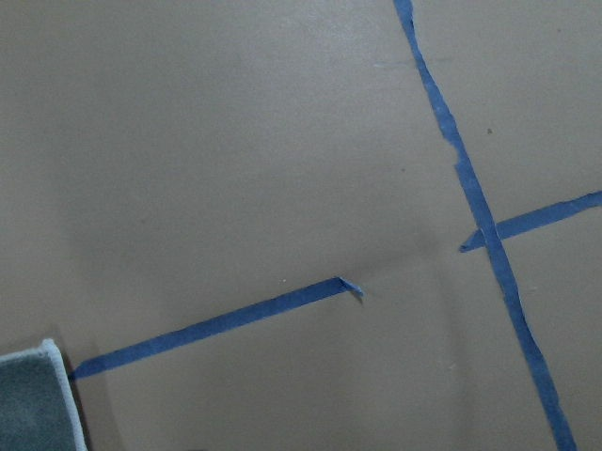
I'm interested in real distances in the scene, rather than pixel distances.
1. Kindly provide the distance between point (184,344) and point (391,324).
about 0.125 meters
2. Estimate the distance from the camera to point (587,247).
about 0.251 meters
3. Length of the straight line joining point (587,247) and point (467,263)?
about 0.069 meters
4. What's the camera's distance to point (467,263)?
about 0.255 meters
5. Tell me the distance from the camera to point (149,196).
about 0.273 meters
6. Depth reading at point (184,344)?
about 0.264 meters
7. Looking at this photo, what's the depth of point (567,84)?
about 0.259 meters
